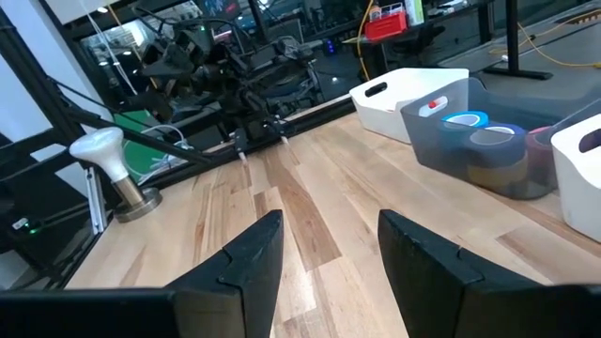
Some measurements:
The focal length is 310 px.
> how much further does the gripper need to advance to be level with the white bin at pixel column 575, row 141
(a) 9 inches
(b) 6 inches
(b)
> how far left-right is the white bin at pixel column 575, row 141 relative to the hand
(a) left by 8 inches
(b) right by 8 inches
(b)
